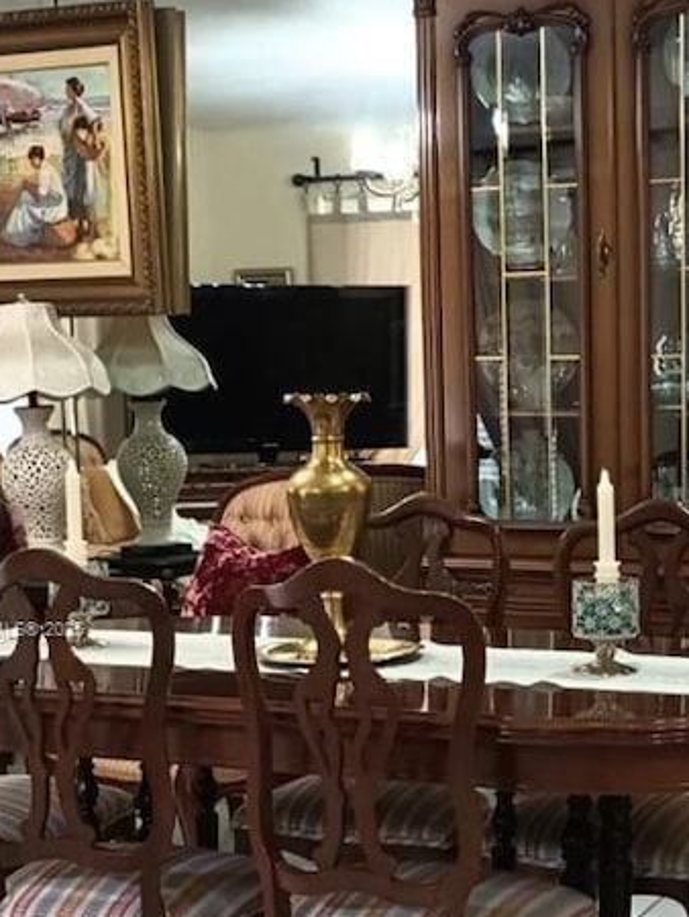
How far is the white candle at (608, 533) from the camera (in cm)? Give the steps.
Edge pixels: (607, 470), (607, 584)
Physical span ≈ 18.1 cm
Apparent span = 584 − 470 = 114 px
Focal length ≈ 1850 px
Depth = focal length × physical span / apparent span = 1850 × 18.1 / 114 = 293.7 cm
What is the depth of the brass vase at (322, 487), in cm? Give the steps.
Edge pixels: (327, 393), (326, 561)
Physical span ≈ 28.3 cm
Apparent span = √((327 − 326)² + (561 − 393)²) = 168 px
Depth = focal length × physical span / apparent span = 1850 × 28.3 / 168 = 311.6 cm
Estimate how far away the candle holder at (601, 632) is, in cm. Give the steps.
Edge pixels: (606, 581), (606, 675)
Physical span ≈ 14.9 cm
Apparent span = 675 − 581 = 94 px
Depth = focal length × physical span / apparent span = 1850 × 14.9 / 94 = 293.2 cm
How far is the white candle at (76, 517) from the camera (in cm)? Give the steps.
Edge pixels: (76, 461), (75, 564)
Physical span ≈ 18.5 cm
Apparent span = √((76 − 75)² + (564 − 461)²) = 103 px
Depth = focal length × physical span / apparent span = 1850 × 18.5 / 103 = 332.3 cm
